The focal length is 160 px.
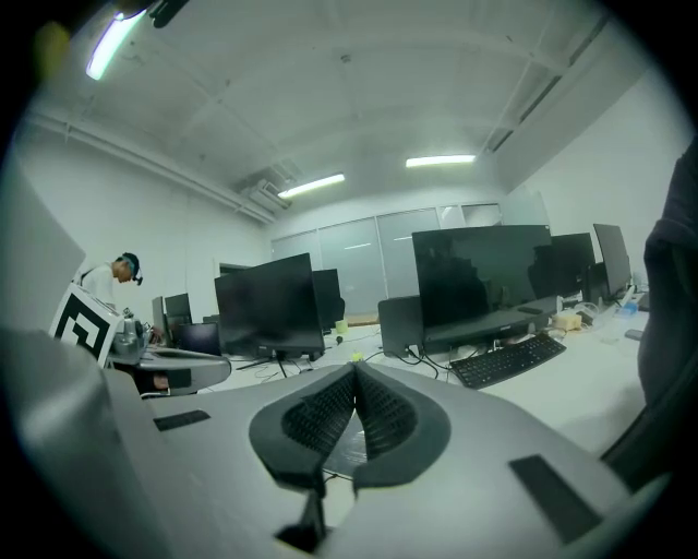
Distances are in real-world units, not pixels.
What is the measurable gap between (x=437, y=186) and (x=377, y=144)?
60.87 inches

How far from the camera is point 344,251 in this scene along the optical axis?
11.164 feet

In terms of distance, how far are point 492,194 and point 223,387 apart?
5.02 meters

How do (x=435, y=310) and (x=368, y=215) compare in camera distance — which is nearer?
(x=435, y=310)

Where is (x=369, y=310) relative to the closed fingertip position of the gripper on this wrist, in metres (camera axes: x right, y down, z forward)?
(0.354, 0.530, 3.202)

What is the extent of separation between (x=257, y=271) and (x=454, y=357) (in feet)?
2.88

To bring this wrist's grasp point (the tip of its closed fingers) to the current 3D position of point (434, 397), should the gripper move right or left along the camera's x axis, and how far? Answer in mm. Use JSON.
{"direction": "right", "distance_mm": 42}

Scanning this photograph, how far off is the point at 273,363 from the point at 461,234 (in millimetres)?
975

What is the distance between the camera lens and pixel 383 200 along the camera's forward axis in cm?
329.1

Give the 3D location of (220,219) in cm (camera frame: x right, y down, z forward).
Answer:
(-256.1, -120.8, 263.5)

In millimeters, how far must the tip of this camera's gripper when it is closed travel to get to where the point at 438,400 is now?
67

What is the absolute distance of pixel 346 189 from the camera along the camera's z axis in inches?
134.41

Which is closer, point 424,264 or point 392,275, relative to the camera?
point 424,264

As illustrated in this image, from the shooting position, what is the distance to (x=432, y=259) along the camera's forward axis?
0.50 metres

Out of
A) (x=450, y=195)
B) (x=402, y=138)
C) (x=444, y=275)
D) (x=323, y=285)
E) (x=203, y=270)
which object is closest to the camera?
(x=444, y=275)

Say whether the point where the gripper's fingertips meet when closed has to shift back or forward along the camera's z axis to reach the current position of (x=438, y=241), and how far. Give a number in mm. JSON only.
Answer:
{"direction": "forward", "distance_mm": 388}

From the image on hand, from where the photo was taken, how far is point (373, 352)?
77.7 cm

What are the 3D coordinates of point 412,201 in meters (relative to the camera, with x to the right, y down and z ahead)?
(1.283, -1.698, 3.189)

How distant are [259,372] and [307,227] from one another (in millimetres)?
3410

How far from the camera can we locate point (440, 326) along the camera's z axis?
494 millimetres

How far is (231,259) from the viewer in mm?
2833

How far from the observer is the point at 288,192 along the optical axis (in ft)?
8.91

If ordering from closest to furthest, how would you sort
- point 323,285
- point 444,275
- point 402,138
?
point 444,275 → point 323,285 → point 402,138

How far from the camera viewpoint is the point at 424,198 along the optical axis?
314.6 centimetres

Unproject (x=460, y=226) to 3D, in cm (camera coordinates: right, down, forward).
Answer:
(225.3, -114.6, 298.8)

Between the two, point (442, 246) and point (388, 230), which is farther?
point (388, 230)

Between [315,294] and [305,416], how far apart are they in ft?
1.78
